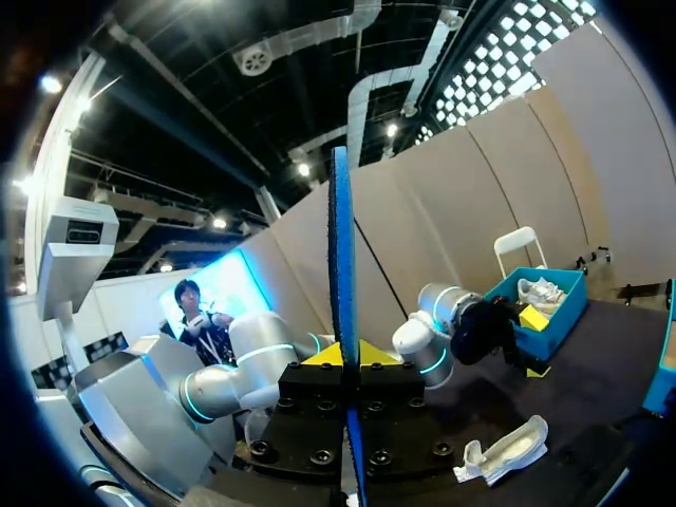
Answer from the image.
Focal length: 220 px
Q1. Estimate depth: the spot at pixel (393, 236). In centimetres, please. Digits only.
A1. 181.2

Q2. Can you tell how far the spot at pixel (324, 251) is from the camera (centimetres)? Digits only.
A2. 187.5

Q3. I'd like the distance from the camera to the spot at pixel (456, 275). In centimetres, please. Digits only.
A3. 196.7

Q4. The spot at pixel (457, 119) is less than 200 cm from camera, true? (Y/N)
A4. N

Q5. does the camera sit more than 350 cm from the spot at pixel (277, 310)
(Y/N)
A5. N

